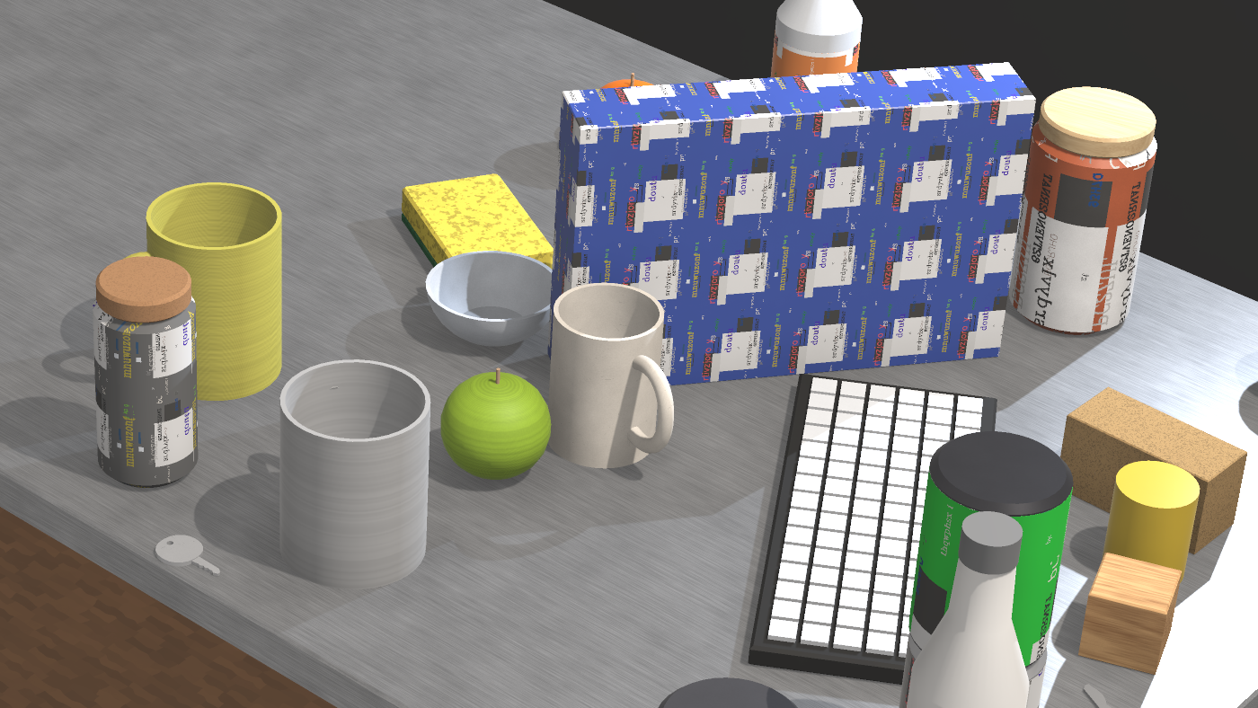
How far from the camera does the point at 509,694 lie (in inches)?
71.11

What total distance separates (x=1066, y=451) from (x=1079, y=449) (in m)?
0.01

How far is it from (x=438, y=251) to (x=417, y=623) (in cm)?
39.6

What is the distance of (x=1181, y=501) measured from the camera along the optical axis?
6.233 feet

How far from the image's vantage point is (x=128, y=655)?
10.265 feet

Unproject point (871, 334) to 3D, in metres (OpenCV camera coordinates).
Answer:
(0.160, -0.013, 2.107)

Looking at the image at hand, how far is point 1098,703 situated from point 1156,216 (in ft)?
2.32

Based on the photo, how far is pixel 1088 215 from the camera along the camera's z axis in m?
2.12

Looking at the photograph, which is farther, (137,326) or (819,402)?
(819,402)

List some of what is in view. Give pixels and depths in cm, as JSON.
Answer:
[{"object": "sponge", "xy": [471, 219], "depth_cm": 220.4}, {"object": "jar", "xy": [146, 371], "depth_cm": 190.4}]

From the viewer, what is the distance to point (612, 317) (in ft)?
6.63

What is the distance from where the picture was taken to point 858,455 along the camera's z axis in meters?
2.01

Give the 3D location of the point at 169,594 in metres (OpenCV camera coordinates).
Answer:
(-0.274, 0.143, 1.897)

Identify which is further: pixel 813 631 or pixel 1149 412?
pixel 1149 412

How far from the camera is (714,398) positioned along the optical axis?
208.0 cm

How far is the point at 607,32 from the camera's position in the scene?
2520 millimetres

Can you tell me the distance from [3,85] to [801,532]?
0.80 meters

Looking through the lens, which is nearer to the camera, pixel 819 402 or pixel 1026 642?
pixel 1026 642
